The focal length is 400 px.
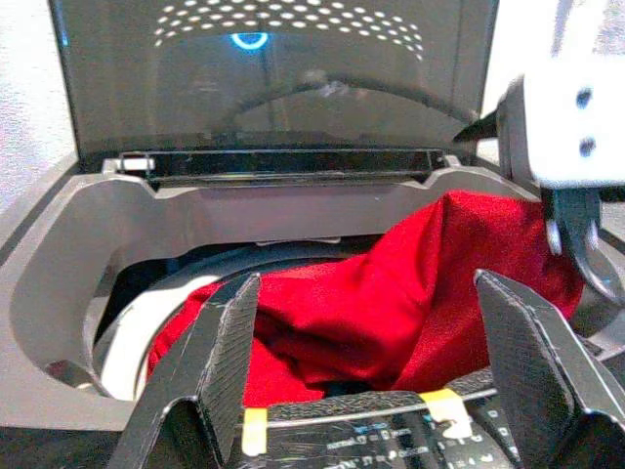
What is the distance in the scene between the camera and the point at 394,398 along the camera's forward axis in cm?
17.3

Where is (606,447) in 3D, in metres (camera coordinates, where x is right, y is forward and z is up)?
(0.047, 0.064, -0.035)

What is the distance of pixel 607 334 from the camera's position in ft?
0.73

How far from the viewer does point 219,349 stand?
0.255ft

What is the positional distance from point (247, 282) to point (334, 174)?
1.136ft

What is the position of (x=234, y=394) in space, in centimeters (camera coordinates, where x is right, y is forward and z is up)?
(-1.7, 8.6, -3.5)

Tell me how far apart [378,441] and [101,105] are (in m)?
0.38

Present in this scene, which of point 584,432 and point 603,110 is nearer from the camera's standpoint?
point 584,432

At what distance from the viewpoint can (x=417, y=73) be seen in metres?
0.44

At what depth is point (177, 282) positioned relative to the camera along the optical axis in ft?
1.40

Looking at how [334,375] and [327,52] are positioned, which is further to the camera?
[327,52]

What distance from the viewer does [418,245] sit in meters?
0.28

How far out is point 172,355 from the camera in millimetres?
76

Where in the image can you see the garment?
[392, 304]

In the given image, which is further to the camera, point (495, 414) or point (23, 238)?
point (23, 238)

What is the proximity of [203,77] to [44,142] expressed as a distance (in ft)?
0.95

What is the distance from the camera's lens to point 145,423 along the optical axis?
0.210 ft

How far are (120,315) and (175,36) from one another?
0.27 meters
